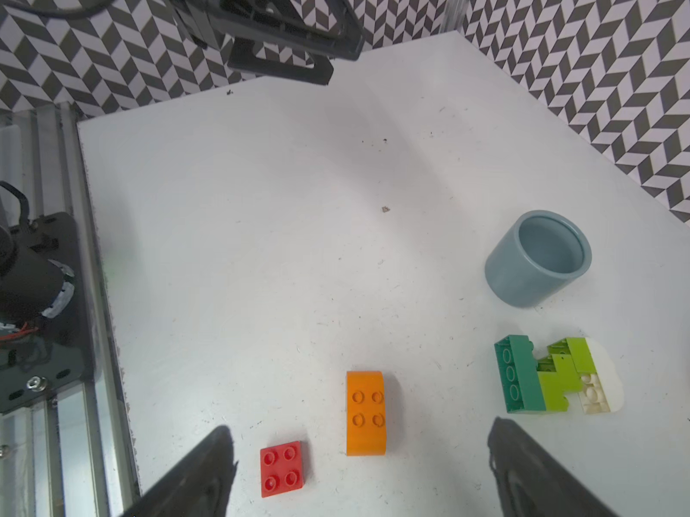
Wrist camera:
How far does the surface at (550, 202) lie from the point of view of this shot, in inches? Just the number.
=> 16.4
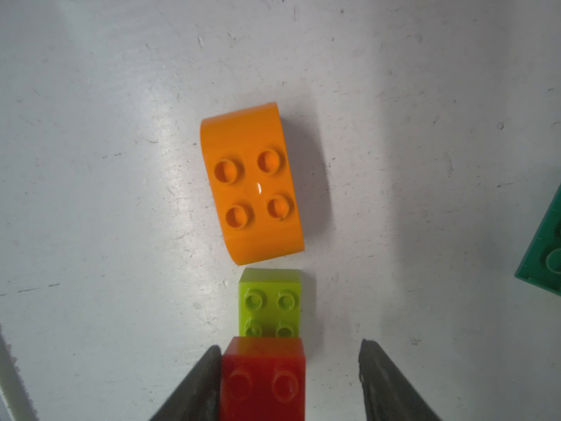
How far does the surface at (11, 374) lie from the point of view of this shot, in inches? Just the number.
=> 5.3
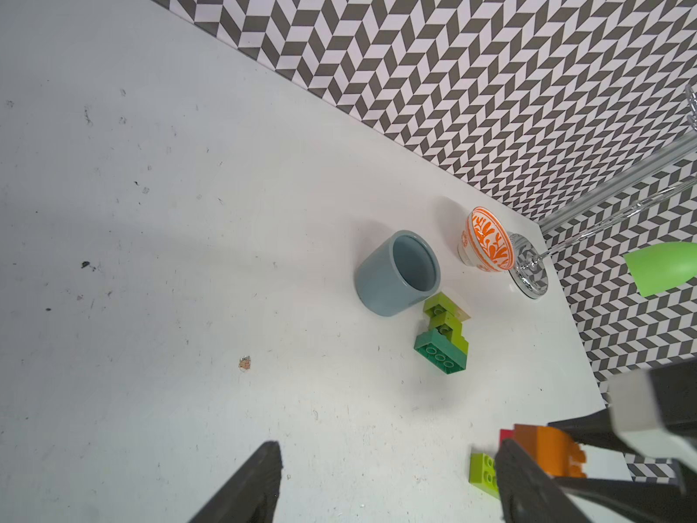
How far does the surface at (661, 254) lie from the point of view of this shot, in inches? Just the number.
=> 18.0
